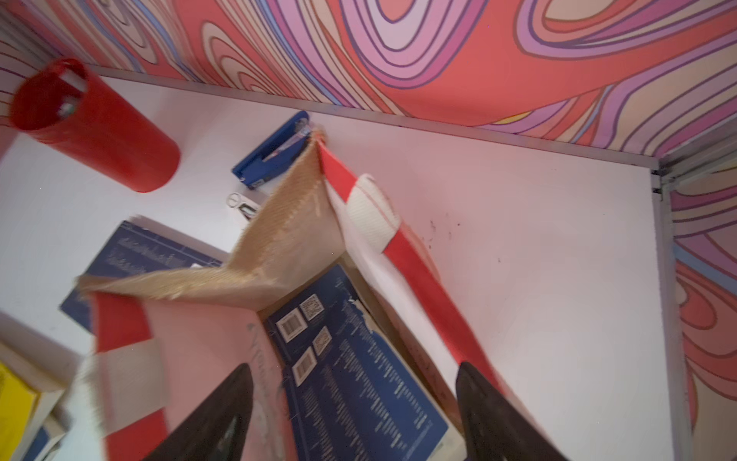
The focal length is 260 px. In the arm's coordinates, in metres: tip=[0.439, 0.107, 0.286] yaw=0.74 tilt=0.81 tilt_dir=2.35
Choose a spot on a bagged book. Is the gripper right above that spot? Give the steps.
Bagged book: at (359, 371)
Spot straight below the gripper: (365, 347)
Offset right in the picture ≈ -0.005 m
Offset up in the picture ≈ -0.021 m
Picture right, in the arm's axes = (cos(yaw), sin(yaw)) = (cos(0.74), sin(0.74)) = (0.738, 0.674)
Picture up, in the arm's axes = (-sin(yaw), cos(yaw)) = (-0.674, 0.738)
Move = offset right × picture right + offset up × picture up = -0.005 × (0.738, 0.674) + (-0.021) × (-0.674, 0.738) = (0.010, -0.019) m
New position = tip + move = (0.439, 0.107) + (0.010, -0.019) = (0.449, 0.088) m
Length of the move = √(0.010² + (-0.019)²) = 0.021 m
Lined up (within 0.02 m)? 0.021 ≥ 0.02, so no
